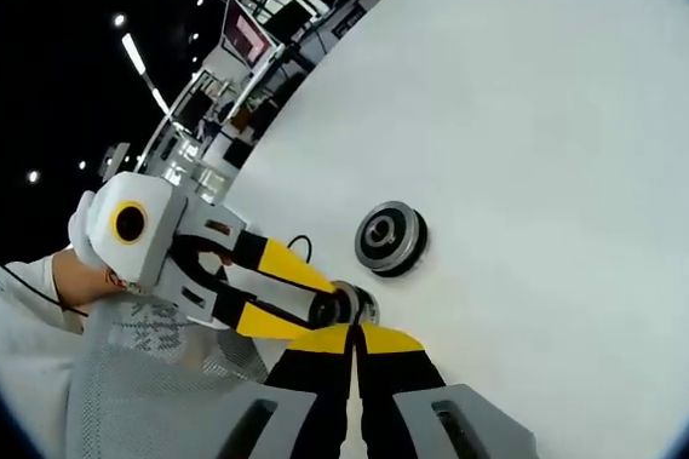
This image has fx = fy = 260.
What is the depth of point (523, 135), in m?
0.128
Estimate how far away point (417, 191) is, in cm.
16.7
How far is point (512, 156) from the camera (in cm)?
12.8
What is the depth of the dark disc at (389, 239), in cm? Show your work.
Physical span: about 4.1 cm
Edge pixels: (370, 269), (411, 208)
Span in pixels = sqrt((411 - 370)^2 + (269 - 208)^2) = 73 px
Depth = focal length * physical span / span in pixels = 260 * 4.1 / 73 = 14.6 cm
